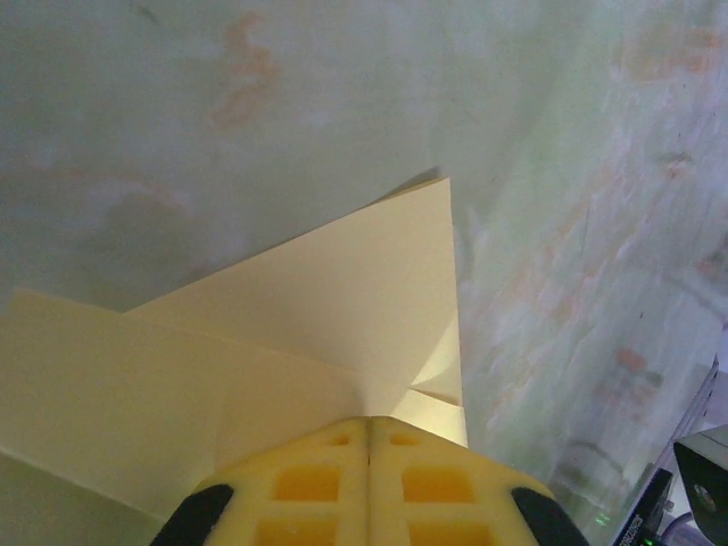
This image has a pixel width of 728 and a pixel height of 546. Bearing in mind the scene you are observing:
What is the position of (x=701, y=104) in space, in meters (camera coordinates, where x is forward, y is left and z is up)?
(0.218, -0.166, 0.083)

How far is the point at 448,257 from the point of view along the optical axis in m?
0.101

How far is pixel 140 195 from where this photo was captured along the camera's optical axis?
0.054 metres

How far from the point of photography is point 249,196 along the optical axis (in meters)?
0.064

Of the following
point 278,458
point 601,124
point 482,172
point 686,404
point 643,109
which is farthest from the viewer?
point 686,404

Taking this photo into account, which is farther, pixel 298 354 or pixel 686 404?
pixel 686 404

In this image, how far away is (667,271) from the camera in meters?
0.251

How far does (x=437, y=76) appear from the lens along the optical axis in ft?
0.279

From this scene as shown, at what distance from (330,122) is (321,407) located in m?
0.051

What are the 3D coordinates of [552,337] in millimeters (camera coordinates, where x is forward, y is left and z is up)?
(156, -66, -23)

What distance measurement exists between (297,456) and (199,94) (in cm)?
5.6

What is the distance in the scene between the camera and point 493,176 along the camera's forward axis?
0.106 metres

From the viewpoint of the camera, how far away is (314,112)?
68 millimetres

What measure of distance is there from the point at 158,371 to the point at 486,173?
80 mm

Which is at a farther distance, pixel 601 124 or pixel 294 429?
pixel 601 124

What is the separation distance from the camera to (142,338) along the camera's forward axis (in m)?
0.058

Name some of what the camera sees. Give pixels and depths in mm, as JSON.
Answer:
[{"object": "folded layers", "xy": [341, 296], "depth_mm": 81}]

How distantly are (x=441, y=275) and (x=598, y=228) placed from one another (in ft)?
0.304
